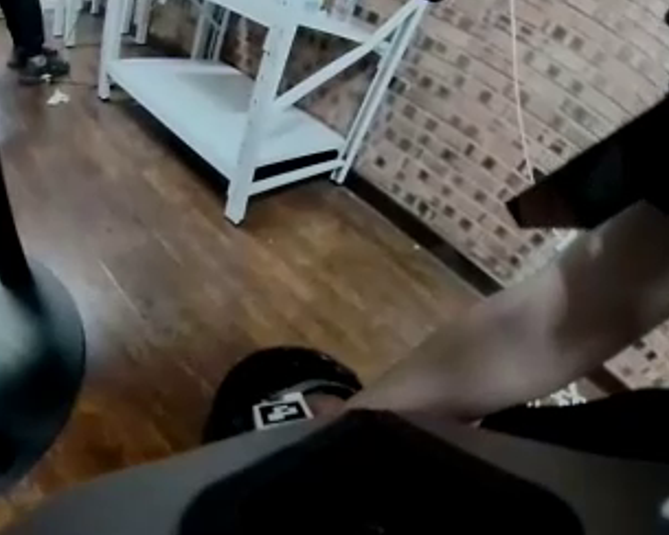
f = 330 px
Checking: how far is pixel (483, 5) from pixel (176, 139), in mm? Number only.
1165
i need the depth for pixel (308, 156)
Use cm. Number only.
120.9
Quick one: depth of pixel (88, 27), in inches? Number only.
65.9
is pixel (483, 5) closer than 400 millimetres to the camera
No.
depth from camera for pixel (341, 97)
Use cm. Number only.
120.3
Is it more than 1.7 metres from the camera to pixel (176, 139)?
No.
